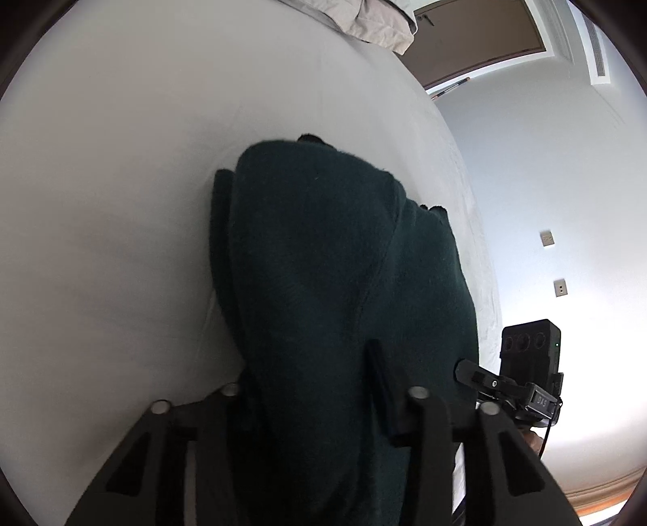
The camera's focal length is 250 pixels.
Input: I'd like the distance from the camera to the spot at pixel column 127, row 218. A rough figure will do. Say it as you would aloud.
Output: Three inches
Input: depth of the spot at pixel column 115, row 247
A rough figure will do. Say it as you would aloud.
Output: Three inches
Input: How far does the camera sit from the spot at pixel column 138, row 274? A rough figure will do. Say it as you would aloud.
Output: Three inches
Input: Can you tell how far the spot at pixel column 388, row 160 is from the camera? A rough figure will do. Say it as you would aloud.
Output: Eleven inches
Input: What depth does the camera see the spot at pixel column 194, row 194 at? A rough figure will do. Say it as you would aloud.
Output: Four inches
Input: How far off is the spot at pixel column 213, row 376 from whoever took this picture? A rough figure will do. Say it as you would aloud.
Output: Four inches
